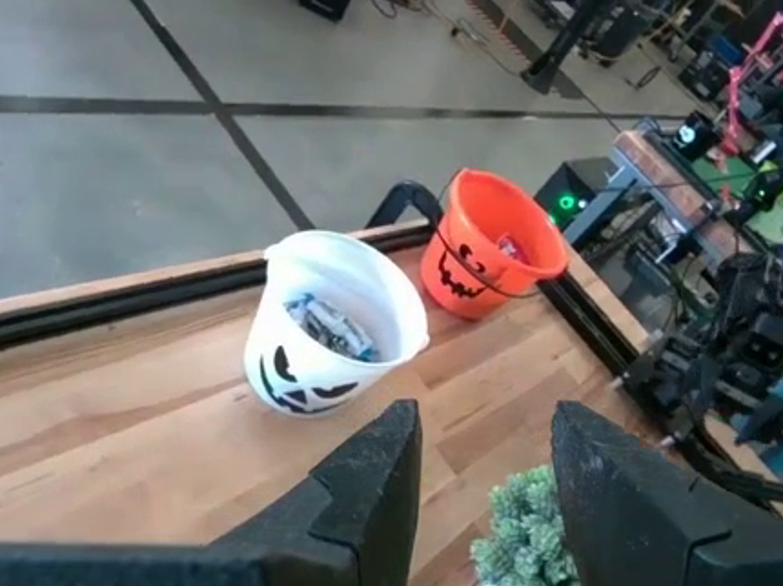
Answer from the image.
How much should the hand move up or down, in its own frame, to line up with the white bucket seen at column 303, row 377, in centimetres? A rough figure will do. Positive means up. -15
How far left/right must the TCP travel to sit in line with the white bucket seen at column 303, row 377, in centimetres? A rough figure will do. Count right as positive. -12
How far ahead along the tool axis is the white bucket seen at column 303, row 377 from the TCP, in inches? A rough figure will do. 14
